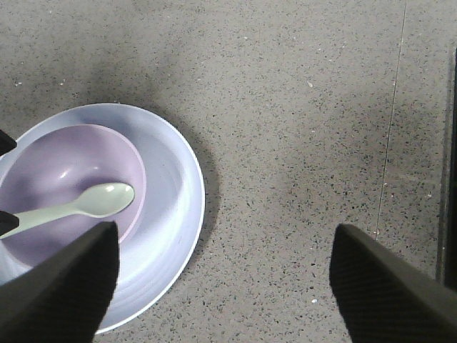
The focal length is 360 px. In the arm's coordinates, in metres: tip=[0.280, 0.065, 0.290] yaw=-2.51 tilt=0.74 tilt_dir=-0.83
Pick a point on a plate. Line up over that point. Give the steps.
Plate: pixel (156, 254)
Spot straight below the gripper: (247, 277)
Offset right in the picture ≈ -0.085 m
Offset up in the picture ≈ 0.020 m
Picture right, in the arm's axes = (cos(yaw), sin(yaw)) = (cos(-2.51), sin(-2.51)) = (-0.807, -0.590)
Picture up, in the arm's axes = (-sin(yaw), cos(yaw)) = (0.590, -0.807)
Move = offset right · picture right + offset up · picture up = -0.085 · (-0.807, -0.590) + 0.020 · (0.590, -0.807) = (0.080, 0.034) m
Goal = tip + move = (0.280, 0.065) + (0.080, 0.034) = (0.360, 0.099) m
Distance to move = √(0.080² + 0.034²) = 0.087 m
Lined up before moving (within 0.02 m)? 0.087 ≥ 0.02, so no
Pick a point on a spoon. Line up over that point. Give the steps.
Spoon: pixel (102, 200)
Spot straight below the gripper: (247, 277)
Offset right in the picture ≈ -0.136 m
Offset up in the picture ≈ 0.068 m
Picture right, in the arm's axes = (cos(yaw), sin(yaw)) = (cos(-2.51), sin(-2.51)) = (-0.807, -0.590)
Picture up, in the arm's axes = (-sin(yaw), cos(yaw)) = (0.590, -0.807)
Move = offset right · picture right + offset up · picture up = -0.136 · (-0.807, -0.590) + 0.068 · (0.590, -0.807) = (0.150, 0.025) m
Goal = tip + move = (0.280, 0.065) + (0.150, 0.025) = (0.430, 0.090) m
Distance to move = √(0.150² + 0.025²) = 0.152 m
Lined up before moving (within 0.02 m)? 0.152 ≥ 0.02, so no
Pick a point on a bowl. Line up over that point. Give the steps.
Bowl: pixel (76, 157)
Spot straight below the gripper: (247, 277)
Offset right in the picture ≈ -0.168 m
Offset up in the picture ≈ 0.112 m
Picture right, in the arm's axes = (cos(yaw), sin(yaw)) = (cos(-2.51), sin(-2.51)) = (-0.807, -0.590)
Picture up, in the arm's axes = (-sin(yaw), cos(yaw)) = (0.590, -0.807)
Move = offset right · picture right + offset up · picture up = -0.168 · (-0.807, -0.590) + 0.112 · (0.590, -0.807) = (0.202, 0.009) m
Goal = tip + move = (0.280, 0.065) + (0.202, 0.009) = (0.482, 0.074) m
Distance to move = √(0.202² + 0.009²) = 0.202 m
Lined up before moving (within 0.02 m)? 0.202 ≥ 0.02, so no
